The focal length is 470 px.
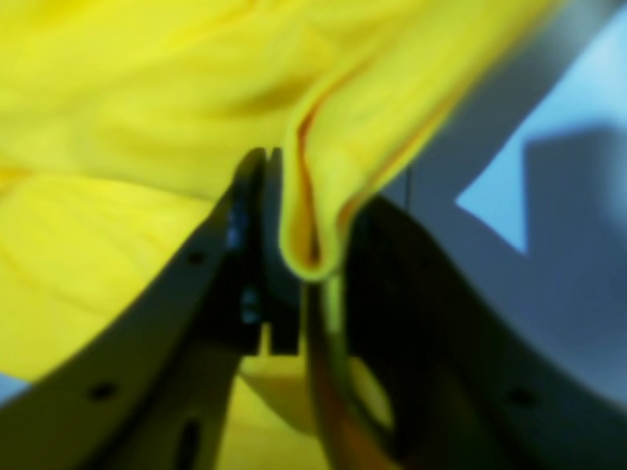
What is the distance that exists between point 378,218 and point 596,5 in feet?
0.185

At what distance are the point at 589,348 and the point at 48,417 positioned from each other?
10.8cm

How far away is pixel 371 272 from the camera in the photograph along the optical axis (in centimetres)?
8.4

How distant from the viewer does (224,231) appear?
0.089 meters

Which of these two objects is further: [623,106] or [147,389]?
[623,106]

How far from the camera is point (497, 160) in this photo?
106 millimetres

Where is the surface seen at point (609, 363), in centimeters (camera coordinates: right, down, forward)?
(6.6, 2.9, 10.7)

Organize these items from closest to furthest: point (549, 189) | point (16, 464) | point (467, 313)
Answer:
point (16, 464) < point (467, 313) < point (549, 189)

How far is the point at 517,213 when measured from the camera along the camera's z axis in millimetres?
107

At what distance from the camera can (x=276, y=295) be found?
0.311 feet

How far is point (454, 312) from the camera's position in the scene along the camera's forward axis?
0.071 metres

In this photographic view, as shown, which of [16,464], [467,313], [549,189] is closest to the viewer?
[16,464]

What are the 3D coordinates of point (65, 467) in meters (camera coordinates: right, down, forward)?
(-0.024, 0.023, 0.047)

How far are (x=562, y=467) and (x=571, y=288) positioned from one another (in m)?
0.067

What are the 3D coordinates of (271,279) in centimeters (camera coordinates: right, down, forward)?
(-0.8, 0.9, 9.5)

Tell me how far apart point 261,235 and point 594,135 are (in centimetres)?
6.9

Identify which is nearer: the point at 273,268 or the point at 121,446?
the point at 121,446

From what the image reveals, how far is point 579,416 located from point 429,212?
0.066m

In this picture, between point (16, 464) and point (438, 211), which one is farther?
point (438, 211)

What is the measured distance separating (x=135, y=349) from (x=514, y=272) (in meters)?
0.086

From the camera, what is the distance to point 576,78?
0.093 metres

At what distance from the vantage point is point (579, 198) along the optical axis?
0.328 feet

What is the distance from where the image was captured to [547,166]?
10.1 cm
